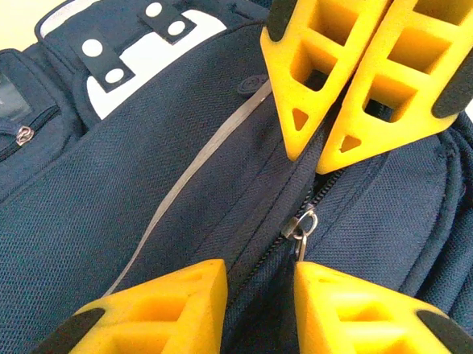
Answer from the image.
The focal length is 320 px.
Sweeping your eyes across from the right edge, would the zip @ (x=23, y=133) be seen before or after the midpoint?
After.
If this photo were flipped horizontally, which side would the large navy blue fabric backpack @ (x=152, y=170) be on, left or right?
Right.
